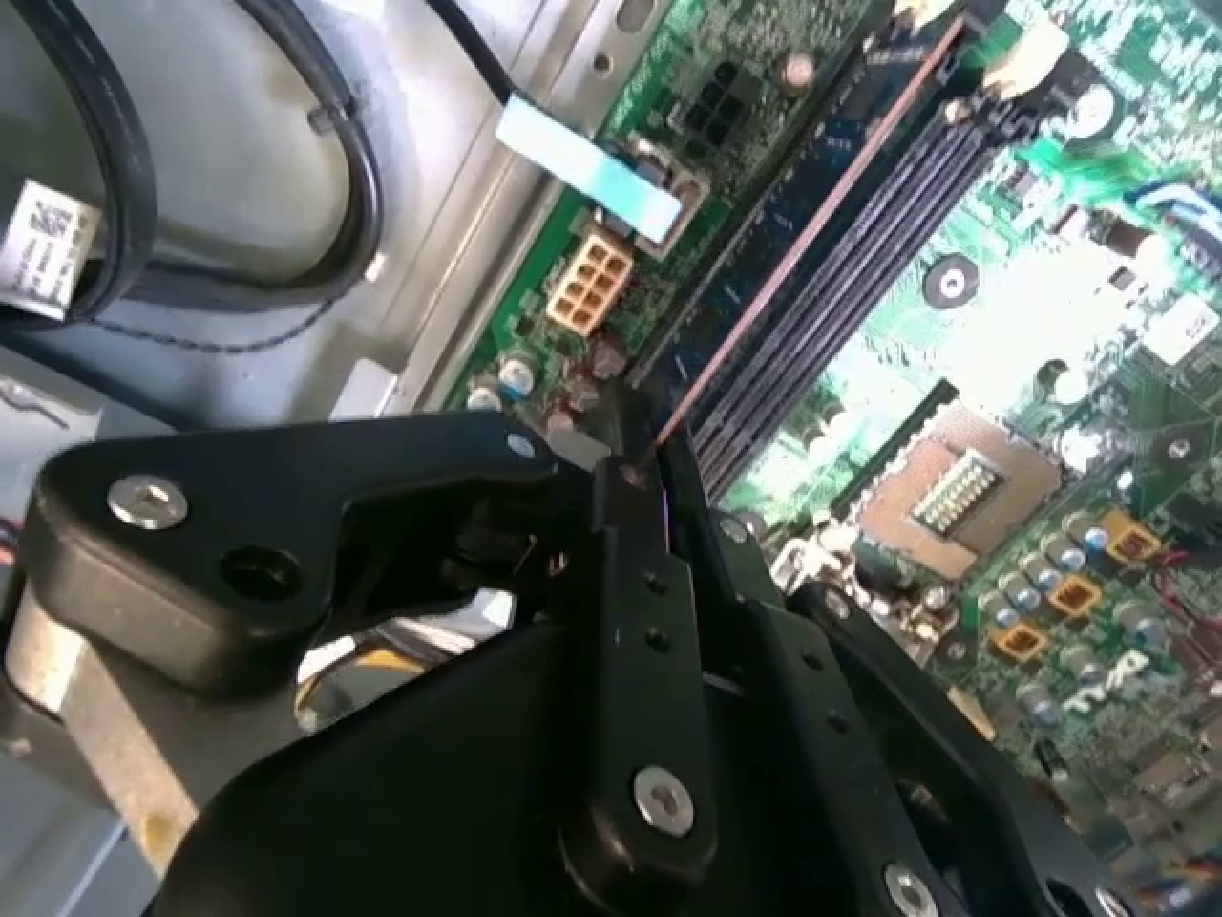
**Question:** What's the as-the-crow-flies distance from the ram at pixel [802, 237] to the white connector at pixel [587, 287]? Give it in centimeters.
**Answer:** Estimated: 4.3 cm.

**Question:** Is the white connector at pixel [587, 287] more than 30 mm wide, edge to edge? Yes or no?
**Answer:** no

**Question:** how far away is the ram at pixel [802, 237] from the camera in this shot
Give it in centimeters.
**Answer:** Close to 13.3 cm.

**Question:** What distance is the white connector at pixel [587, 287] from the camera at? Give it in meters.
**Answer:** Estimated at 0.150 m.

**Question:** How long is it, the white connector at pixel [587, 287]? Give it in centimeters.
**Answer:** I'd say 2.0 cm.

